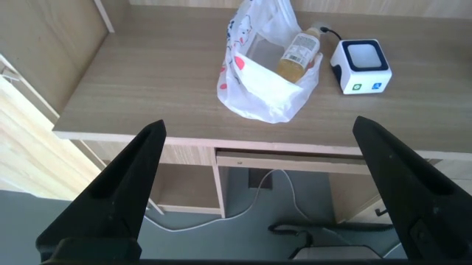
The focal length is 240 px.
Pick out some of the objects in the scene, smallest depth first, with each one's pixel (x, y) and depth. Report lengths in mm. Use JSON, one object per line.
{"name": "bottle with yellow liquid", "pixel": [293, 65], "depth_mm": 520}
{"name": "white plastic bag", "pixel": [259, 34], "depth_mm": 631}

